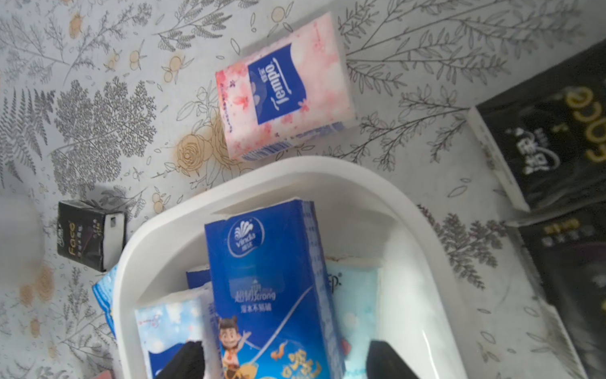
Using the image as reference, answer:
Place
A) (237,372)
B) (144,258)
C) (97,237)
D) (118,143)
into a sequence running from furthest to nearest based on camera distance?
(118,143), (97,237), (144,258), (237,372)

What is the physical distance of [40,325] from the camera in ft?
0.903

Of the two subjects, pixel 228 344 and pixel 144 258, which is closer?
pixel 228 344

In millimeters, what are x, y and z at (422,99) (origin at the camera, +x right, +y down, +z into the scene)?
(62, -43, 149)

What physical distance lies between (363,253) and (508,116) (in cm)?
8.8

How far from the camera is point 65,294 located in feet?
0.850

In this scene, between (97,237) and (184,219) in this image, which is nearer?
(184,219)

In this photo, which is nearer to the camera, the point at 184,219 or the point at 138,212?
the point at 184,219

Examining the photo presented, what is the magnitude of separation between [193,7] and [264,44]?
0.231ft

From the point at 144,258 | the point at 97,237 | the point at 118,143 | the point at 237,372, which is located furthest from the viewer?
the point at 118,143

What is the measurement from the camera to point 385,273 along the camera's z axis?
152 millimetres

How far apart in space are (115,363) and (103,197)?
143mm

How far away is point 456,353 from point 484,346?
7.2 cm

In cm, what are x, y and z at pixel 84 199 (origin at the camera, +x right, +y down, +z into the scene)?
(-21.1, 0.9, 24.7)

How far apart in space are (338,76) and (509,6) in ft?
0.277

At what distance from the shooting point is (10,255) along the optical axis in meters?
0.246

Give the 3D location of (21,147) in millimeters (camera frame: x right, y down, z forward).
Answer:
(-319, -44, 287)

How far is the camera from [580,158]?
108mm

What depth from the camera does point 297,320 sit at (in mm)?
105

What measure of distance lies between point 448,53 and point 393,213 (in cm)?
9.8

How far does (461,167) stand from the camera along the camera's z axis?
14.2 centimetres

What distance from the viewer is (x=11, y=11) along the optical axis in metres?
0.294

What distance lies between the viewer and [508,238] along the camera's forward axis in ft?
0.442
